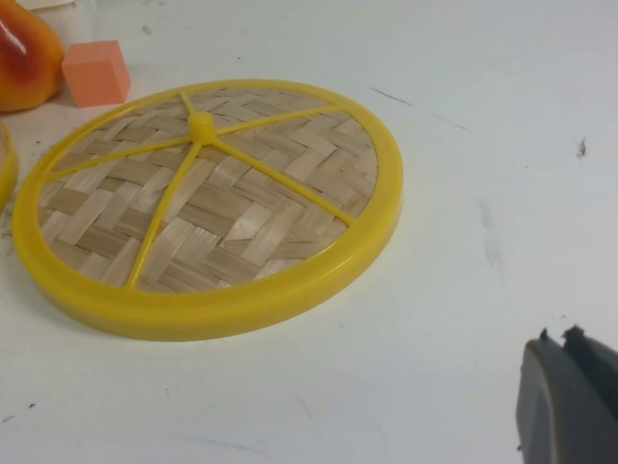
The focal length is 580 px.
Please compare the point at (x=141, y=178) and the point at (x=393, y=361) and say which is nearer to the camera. Closer: the point at (x=393, y=361)
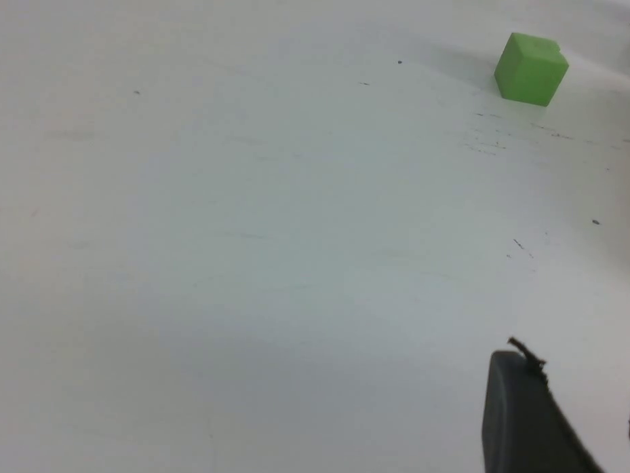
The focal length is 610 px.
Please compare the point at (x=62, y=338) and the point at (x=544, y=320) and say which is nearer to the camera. Closer: the point at (x=62, y=338)
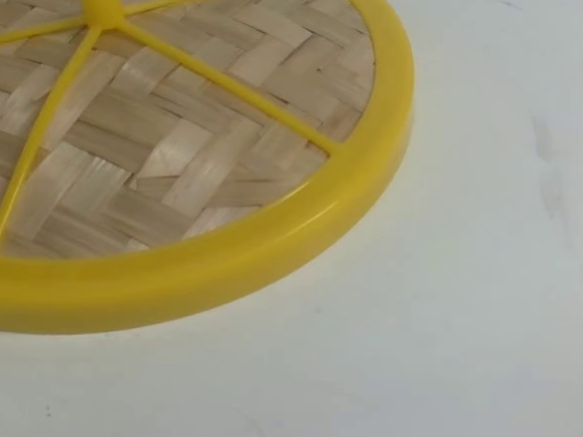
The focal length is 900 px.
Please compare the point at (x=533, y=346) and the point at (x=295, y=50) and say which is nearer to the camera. Closer: the point at (x=533, y=346)
